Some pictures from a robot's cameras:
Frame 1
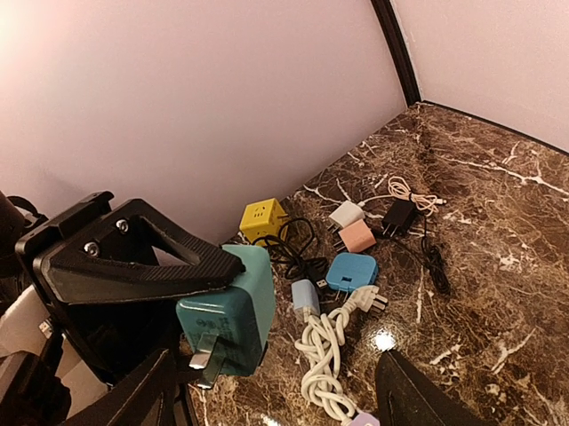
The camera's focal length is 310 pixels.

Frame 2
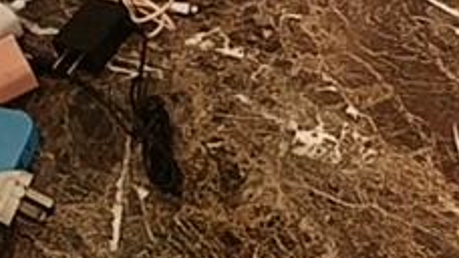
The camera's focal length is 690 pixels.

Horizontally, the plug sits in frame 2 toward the left.
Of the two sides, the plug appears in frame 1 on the right.
